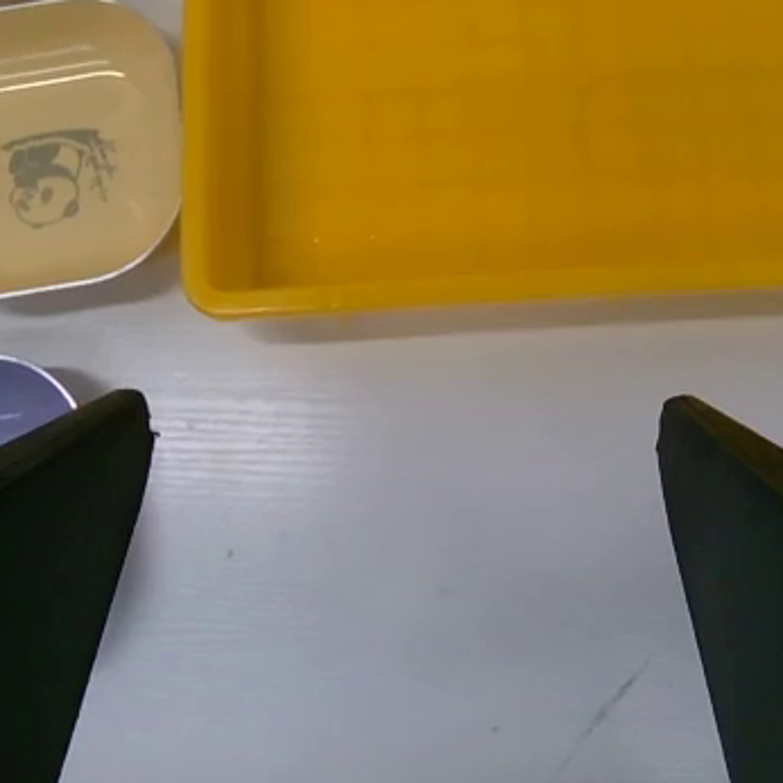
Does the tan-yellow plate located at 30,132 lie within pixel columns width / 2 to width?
no
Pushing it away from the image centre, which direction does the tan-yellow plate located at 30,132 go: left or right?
left
